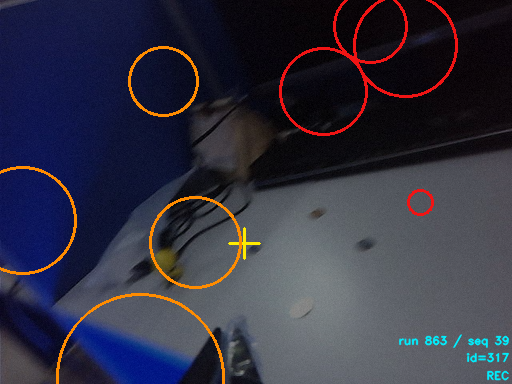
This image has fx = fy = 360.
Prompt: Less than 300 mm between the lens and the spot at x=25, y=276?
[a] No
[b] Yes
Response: [a]

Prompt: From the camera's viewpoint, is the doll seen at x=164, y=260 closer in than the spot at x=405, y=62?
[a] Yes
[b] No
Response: [a]

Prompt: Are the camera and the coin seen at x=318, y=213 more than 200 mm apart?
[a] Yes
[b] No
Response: [a]

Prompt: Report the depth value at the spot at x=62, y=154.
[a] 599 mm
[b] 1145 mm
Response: [a]

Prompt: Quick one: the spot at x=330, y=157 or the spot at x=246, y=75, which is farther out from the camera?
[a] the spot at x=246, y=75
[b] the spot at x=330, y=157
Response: [a]

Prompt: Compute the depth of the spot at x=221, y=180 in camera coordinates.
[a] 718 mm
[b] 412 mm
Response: [a]

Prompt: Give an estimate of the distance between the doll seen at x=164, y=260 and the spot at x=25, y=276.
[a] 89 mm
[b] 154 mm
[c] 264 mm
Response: [c]

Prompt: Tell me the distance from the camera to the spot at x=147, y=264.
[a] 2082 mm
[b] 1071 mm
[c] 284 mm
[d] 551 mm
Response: [d]

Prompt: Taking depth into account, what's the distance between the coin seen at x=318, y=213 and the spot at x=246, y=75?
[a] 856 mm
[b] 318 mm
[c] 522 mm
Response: [b]

